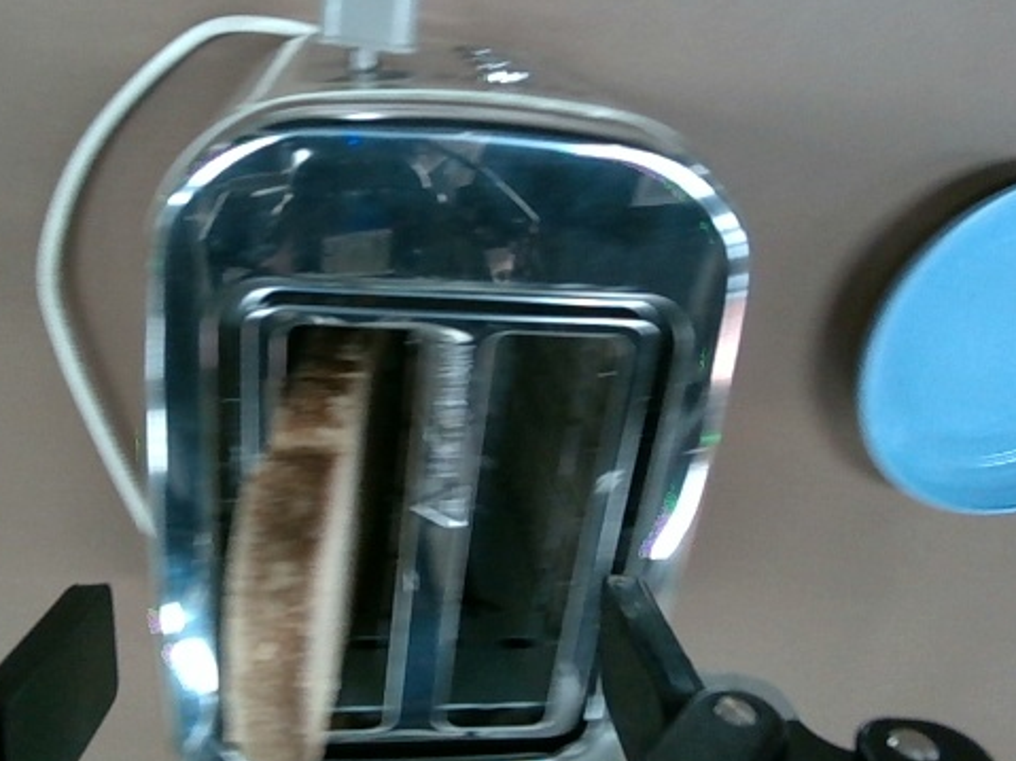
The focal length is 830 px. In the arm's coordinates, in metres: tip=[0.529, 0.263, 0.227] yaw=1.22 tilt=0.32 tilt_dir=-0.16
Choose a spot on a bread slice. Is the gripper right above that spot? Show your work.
Bread slice: at (293, 535)
Where the gripper would land: (362, 460)
Offset right in the picture ≈ -0.016 m
Offset up in the picture ≈ 0.001 m
Picture right, in the arm's axes = (cos(yaw), sin(yaw)) = (cos(1.22), sin(1.22)) = (0.344, 0.939)
Picture up, in the arm's axes = (-sin(yaw), cos(yaw)) = (-0.939, 0.344)
Move = offset right · picture right + offset up · picture up = -0.016 · (0.344, 0.939) + 0.001 · (-0.939, 0.344) = (-0.006, -0.015) m
Target = tip + move = (0.529, 0.263) + (-0.006, -0.015) = (0.523, 0.248) m
Length of the move = √((-0.006)² + (-0.015)²) = 0.016 m
Lined up (within 0.02 m)? 0.016 < 0.02, so yes
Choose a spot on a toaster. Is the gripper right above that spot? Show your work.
Toaster: at (440, 204)
Where the gripper would land: (362, 460)
Offset right in the picture ≈ 0.020 m
Offset up in the picture ≈ 0.065 m
Picture right, in the arm's axes = (cos(yaw), sin(yaw)) = (cos(1.22), sin(1.22)) = (0.344, 0.939)
Picture up, in the arm's axes = (-sin(yaw), cos(yaw)) = (-0.939, 0.344)
Move = offset right · picture right + offset up · picture up = 0.020 · (0.344, 0.939) + 0.065 · (-0.939, 0.344) = (-0.054, 0.041) m
Target = tip + move = (0.529, 0.263) + (-0.054, 0.041) = (0.475, 0.304) m
Length of the move = √((-0.054)² + 0.041²) = 0.068 m
Lined up (within 0.02 m)? 0.068 ≥ 0.02, so no
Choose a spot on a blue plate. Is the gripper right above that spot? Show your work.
Blue plate: at (972, 384)
Where the gripper would land: (362, 460)
Offset right in the picture ≈ 0.324 m
Offset up in the picture ≈ -0.104 m (as if seen from straight overhead; perspective puts the point's pixel above the landing spot)
Picture right, in the arm's axes = (cos(yaw), sin(yaw)) = (cos(1.22), sin(1.22)) = (0.344, 0.939)
Picture up, in the arm's axes = (-sin(yaw), cos(yaw)) = (-0.939, 0.344)
Move = offset right · picture right + offset up · picture up = 0.324 · (0.344, 0.939) + (-0.104) · (-0.939, 0.344) = (0.209, 0.268) m
Target = tip + move = (0.529, 0.263) + (0.209, 0.268) = (0.738, 0.531) m
Length of the move = √(0.209² + 0.268²) = 0.340 m
Lined up (within 0.02 m)? 0.340 ≥ 0.02, so no
